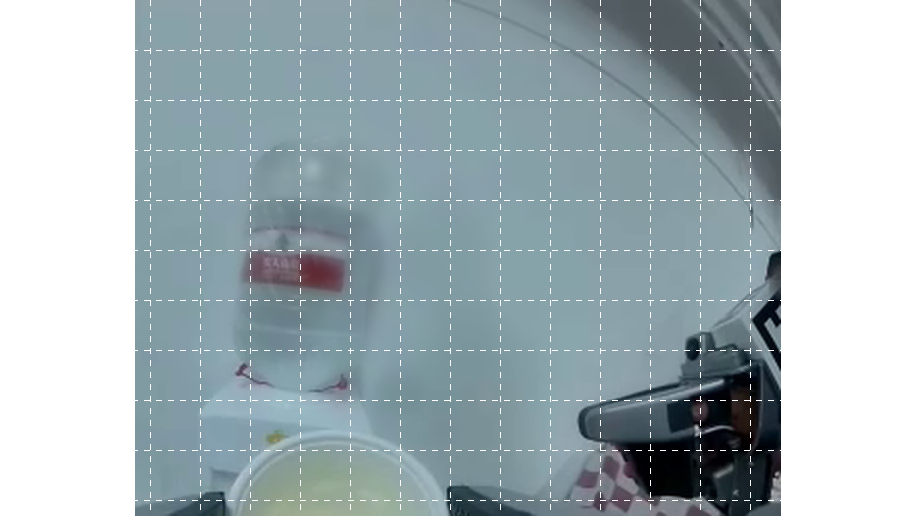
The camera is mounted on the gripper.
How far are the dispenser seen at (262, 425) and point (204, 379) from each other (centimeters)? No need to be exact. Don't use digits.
Thirty-five centimetres
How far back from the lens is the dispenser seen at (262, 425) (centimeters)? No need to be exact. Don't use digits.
Thirty-three centimetres
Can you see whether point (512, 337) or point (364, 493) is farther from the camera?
Point (512, 337)
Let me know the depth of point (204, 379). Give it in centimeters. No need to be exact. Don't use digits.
Forty-nine centimetres
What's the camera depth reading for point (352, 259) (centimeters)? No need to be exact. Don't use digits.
Fifty centimetres
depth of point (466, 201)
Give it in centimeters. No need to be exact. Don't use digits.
Eighty-eight centimetres
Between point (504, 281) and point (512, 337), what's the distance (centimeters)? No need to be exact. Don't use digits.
Sixteen centimetres
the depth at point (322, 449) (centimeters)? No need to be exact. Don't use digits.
Eight centimetres
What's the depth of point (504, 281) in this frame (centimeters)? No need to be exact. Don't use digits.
Ninety centimetres
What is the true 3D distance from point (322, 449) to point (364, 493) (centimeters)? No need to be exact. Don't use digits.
Two centimetres
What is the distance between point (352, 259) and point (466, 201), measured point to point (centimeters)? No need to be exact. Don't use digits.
Forty-five centimetres
